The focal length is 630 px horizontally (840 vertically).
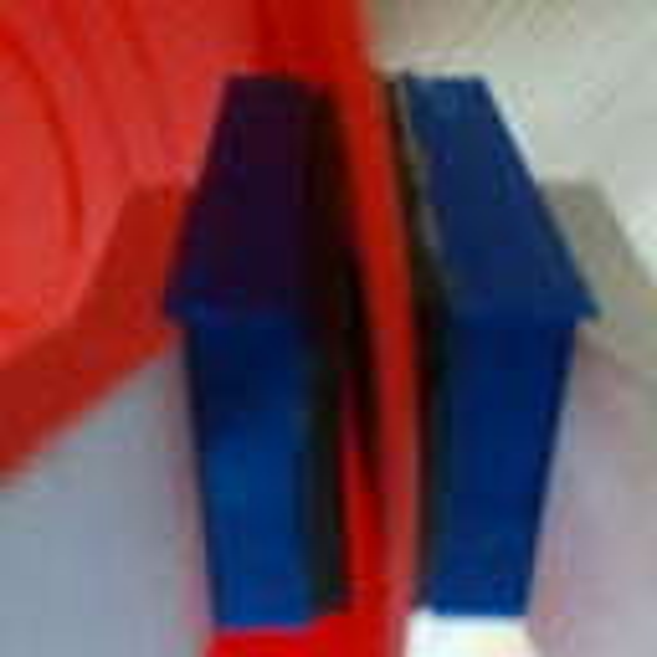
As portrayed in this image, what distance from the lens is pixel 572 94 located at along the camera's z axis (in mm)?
121
